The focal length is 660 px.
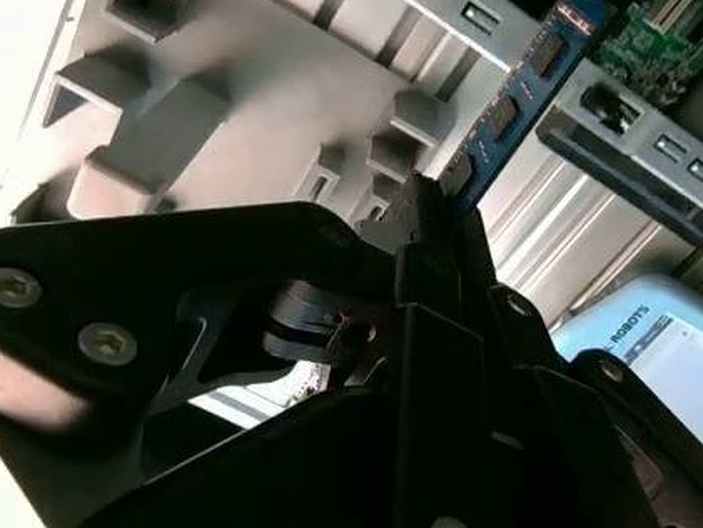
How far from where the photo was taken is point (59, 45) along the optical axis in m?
0.380

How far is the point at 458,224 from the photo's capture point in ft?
0.488

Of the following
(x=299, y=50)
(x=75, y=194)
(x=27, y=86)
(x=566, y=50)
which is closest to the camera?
(x=566, y=50)

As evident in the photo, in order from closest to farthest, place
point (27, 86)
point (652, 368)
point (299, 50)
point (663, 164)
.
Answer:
point (663, 164), point (299, 50), point (27, 86), point (652, 368)

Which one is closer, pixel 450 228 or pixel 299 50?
pixel 450 228

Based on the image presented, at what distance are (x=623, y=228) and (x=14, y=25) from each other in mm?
376

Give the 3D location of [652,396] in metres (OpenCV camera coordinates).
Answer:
(0.054, 0.024, 0.116)

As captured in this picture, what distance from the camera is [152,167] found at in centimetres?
27.5

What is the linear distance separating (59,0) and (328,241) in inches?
12.79

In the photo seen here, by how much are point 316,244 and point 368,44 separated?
0.279 metres

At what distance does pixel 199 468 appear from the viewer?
0.070 metres

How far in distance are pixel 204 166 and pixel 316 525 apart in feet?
1.163

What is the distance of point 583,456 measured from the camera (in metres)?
0.086

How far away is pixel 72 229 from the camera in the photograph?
0.302ft

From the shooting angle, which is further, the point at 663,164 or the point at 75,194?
the point at 75,194

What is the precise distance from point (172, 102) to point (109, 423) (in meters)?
0.296

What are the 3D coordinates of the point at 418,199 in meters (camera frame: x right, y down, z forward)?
(0.015, -0.015, 0.150)

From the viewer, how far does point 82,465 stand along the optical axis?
0.075m

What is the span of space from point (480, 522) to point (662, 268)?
399 millimetres

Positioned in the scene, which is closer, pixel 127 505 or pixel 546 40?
pixel 127 505

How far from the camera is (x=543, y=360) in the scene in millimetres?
115

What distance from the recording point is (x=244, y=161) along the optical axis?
39.9cm

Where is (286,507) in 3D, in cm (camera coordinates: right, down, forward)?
(-0.7, 2.6, 7.0)
